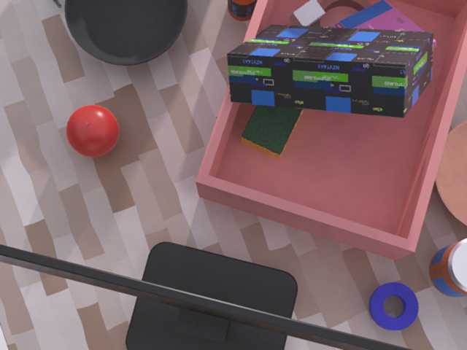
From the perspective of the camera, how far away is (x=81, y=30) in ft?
3.820

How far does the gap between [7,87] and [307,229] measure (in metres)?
0.498

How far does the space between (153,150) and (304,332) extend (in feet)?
1.967

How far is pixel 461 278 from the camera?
101.4 centimetres

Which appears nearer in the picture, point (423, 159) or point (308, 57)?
point (308, 57)

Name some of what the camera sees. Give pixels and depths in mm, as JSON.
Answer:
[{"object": "block", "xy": [307, 14], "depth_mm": 1139}]

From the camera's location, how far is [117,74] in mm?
1183

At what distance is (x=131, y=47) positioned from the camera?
118.6 centimetres

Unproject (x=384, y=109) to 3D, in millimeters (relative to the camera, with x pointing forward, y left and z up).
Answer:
(948, -184, 79)

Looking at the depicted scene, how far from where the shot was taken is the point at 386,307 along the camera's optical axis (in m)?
1.115

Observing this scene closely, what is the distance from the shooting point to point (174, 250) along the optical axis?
44.11 inches

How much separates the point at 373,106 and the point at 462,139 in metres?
0.257

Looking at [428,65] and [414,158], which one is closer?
[428,65]

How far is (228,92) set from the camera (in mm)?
1053

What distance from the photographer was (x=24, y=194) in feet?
3.759

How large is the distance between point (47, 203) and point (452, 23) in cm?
67.0

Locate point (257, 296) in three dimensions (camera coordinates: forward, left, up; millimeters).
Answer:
(1108, -34, -173)

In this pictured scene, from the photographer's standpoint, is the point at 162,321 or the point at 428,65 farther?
the point at 162,321
